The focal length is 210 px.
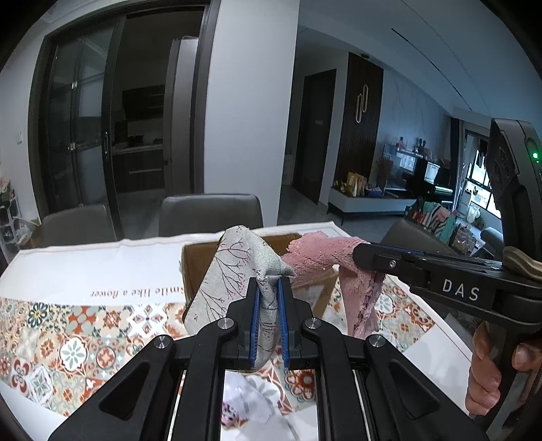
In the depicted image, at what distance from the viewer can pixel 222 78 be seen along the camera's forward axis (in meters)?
1.077

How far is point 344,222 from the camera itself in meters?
2.626

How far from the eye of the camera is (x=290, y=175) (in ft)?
12.470

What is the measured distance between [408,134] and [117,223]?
4.165 m

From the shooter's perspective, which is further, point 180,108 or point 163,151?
point 163,151

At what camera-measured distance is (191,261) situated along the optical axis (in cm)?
36.9

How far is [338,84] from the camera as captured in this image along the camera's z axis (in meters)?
2.194

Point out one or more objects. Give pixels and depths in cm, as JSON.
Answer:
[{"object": "grey cloth", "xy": [234, 271], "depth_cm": 14.7}]

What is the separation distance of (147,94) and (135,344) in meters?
3.605

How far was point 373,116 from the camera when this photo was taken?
232.2 centimetres

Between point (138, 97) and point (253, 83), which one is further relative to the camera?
point (138, 97)

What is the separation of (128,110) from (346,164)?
139.47 inches

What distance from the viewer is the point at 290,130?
348.3cm

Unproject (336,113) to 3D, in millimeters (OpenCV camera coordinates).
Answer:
(909, -1577, 2382)

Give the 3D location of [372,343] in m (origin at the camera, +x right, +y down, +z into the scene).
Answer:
(0.041, 0.044, 0.066)

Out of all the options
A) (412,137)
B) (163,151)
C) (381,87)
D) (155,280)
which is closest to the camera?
(155,280)

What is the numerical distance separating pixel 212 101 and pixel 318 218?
2.005m

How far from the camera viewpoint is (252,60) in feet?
3.494
